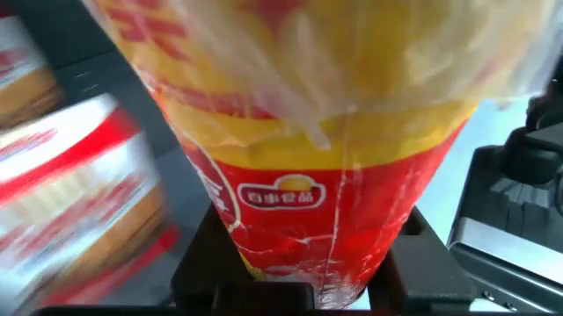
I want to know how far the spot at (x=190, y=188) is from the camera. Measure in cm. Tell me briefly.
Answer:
28.5 cm.
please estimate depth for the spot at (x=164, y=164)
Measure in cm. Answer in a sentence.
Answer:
I'd say 30.1 cm.
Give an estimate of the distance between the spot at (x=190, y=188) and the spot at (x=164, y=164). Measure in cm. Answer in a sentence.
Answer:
They're about 4.2 cm apart.
